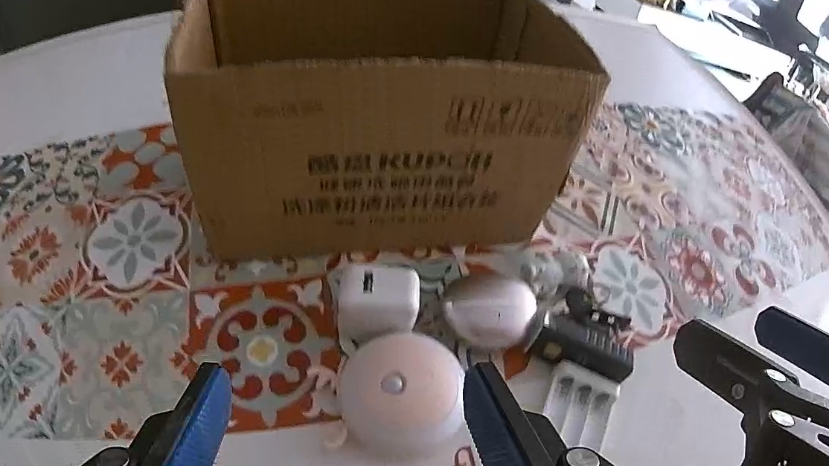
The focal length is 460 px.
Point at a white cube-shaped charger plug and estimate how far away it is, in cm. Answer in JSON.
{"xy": [379, 304], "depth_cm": 24.7}
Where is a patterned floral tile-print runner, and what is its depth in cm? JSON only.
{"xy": [55, 270], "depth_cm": 29.7}
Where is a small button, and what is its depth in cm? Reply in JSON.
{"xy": [396, 386], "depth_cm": 22.8}
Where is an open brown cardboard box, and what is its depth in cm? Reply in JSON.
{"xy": [375, 137], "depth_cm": 22.8}
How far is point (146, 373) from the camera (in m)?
0.260
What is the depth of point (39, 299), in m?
0.284
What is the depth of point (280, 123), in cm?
21.5
